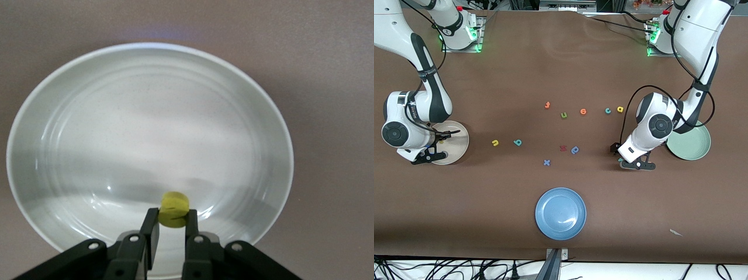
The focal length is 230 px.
the small yellow letter at [175, 209] distance from viewpoint (centimetres)	14.6
the beige plate at [70, 105] distance from viewpoint (centimetres)	14.8
the point at [107, 14] distance from viewpoint (centimetres)	13.6
the point at [214, 183] distance from viewpoint (centimetres)	18.8
the point at [321, 159] distance from viewpoint (centimetres)	18.9
the point at [217, 203] distance from viewpoint (centimetres)	19.7
the point at [99, 70] camera distance (centimetres)	13.5
